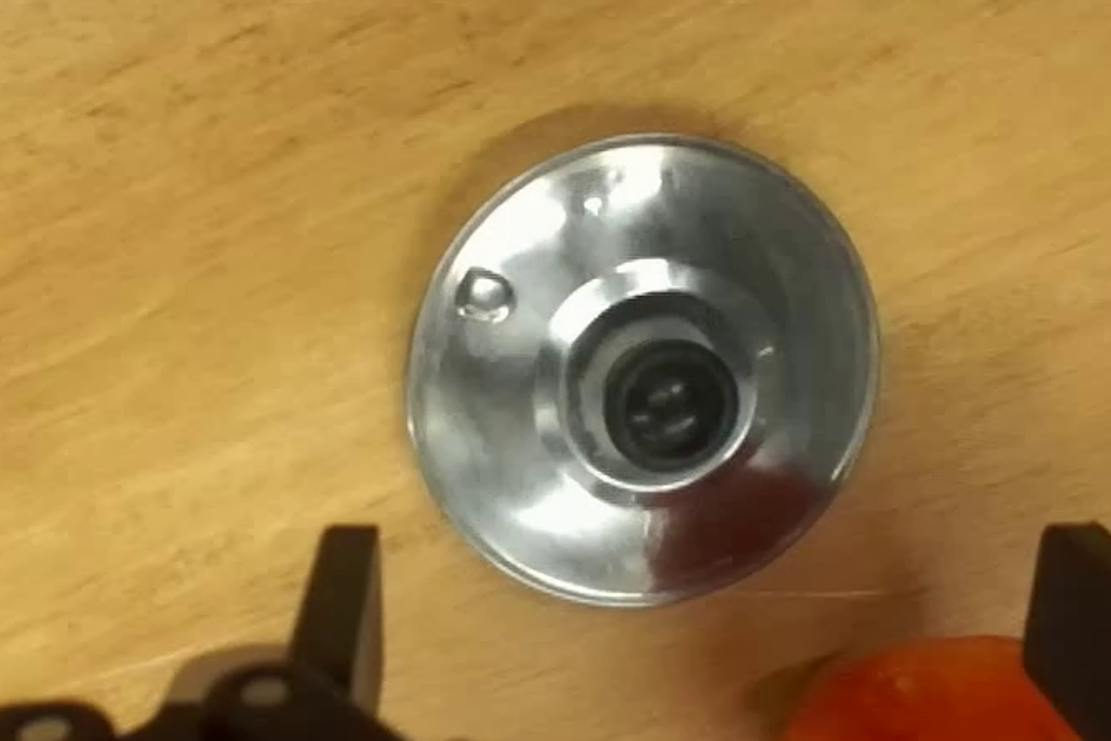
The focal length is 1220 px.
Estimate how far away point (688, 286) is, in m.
0.226
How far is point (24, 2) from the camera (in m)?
0.211
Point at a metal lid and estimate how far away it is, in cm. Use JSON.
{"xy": [645, 339], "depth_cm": 22.6}
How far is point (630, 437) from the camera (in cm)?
22.9
